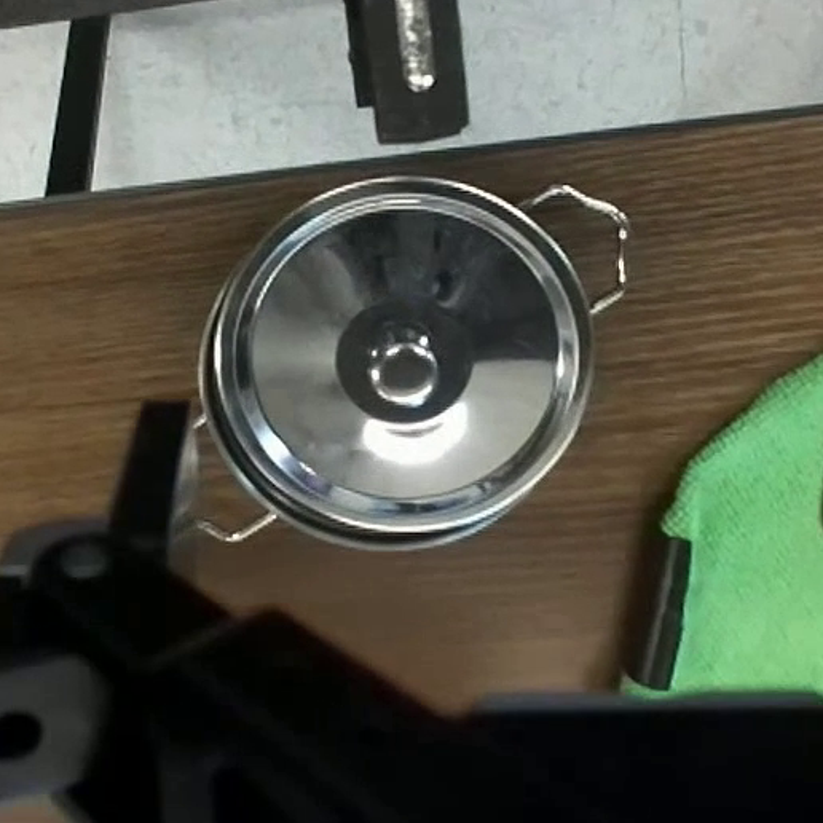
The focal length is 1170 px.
Query: width check, the lid vs 160 millimeters: is it wider
Yes or no?
Result: No
